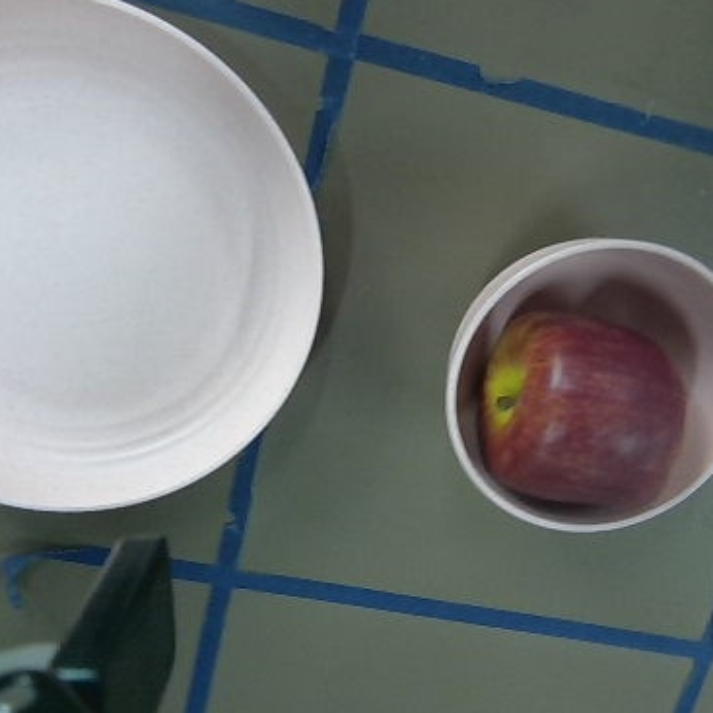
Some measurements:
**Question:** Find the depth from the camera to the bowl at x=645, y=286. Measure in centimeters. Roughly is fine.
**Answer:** 37 centimeters

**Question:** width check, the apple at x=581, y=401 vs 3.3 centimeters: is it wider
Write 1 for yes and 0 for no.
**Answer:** 1

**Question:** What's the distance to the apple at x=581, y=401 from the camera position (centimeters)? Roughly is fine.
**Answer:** 33 centimeters

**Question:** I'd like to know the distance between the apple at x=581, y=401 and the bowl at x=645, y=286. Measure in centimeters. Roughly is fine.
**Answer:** 6 centimeters

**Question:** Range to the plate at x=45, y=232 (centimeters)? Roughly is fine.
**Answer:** 36 centimeters

